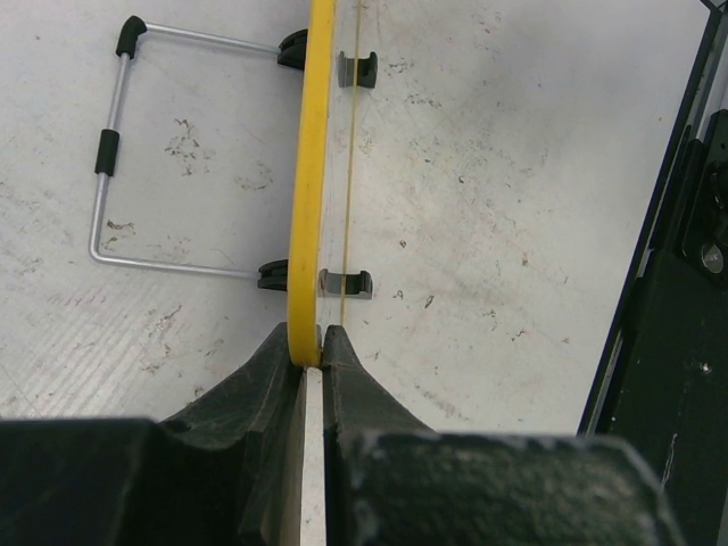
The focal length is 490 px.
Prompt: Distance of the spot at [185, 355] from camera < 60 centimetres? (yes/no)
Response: yes

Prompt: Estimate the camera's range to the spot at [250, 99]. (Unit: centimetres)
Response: 32.8 centimetres

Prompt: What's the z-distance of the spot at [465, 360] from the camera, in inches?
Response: 14.0 inches

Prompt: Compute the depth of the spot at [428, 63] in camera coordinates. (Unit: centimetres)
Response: 39.8 centimetres

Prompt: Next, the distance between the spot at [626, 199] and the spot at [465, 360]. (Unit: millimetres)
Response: 233 millimetres

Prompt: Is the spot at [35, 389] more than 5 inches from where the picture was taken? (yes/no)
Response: yes

